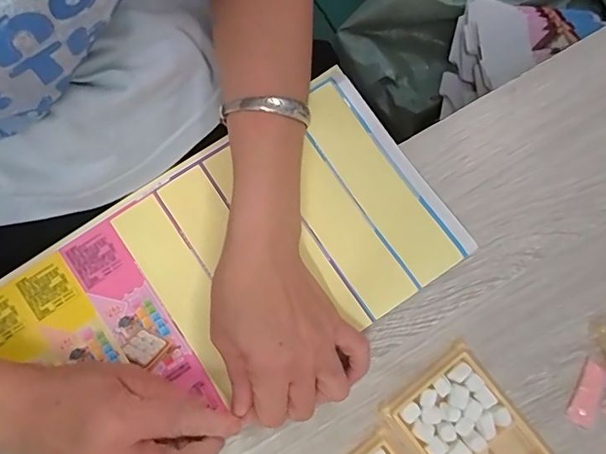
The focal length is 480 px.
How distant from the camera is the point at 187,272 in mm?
348

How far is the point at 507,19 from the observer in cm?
77.3

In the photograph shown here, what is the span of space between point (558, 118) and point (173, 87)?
293mm

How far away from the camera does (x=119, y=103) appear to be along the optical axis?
11.83 inches

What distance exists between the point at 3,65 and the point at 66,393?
19.0cm

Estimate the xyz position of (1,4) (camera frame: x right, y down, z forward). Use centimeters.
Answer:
(-11.2, -8.3, 17.4)

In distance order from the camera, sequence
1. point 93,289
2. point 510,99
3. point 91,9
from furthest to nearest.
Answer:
point 510,99, point 93,289, point 91,9

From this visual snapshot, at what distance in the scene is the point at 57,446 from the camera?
0.904ft

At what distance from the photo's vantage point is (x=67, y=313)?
337 mm

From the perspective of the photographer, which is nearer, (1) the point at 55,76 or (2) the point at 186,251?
(1) the point at 55,76

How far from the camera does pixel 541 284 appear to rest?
36.7cm

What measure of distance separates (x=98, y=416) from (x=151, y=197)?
0.152 meters

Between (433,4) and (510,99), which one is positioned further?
(433,4)

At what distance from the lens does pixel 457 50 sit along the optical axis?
31.45 inches

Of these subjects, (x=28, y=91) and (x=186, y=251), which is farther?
(x=186, y=251)

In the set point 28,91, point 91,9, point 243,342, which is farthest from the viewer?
point 243,342

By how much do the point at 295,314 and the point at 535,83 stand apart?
10.63 inches

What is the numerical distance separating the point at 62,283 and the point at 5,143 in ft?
0.344

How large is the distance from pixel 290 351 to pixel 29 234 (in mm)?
207

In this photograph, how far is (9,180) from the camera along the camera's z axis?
30.9 cm

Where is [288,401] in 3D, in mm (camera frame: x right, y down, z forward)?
(-10, 113, 309)

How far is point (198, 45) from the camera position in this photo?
13.00 inches

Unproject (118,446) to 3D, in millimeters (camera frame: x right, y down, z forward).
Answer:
(-104, 124, 265)
